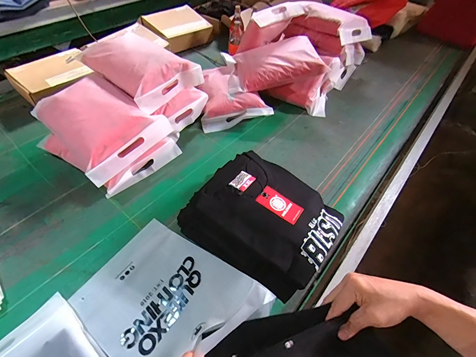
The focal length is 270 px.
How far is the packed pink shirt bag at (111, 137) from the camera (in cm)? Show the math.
Edge pixels: (71, 85), (137, 159)
Actual span ≈ 26.3 cm
Apparent span = √((137 − 71)² + (159 − 85)²) = 99 px
Depth = focal length × actual span / apparent span = 270 × 26.3 / 99 = 71.7 cm
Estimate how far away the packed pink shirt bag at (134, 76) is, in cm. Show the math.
Edge pixels: (80, 56), (203, 82)
Actual span ≈ 37.5 cm
Apparent span = √((203 − 80)² + (82 − 56)²) = 126 px
Depth = focal length × actual span / apparent span = 270 × 37.5 / 126 = 80.4 cm
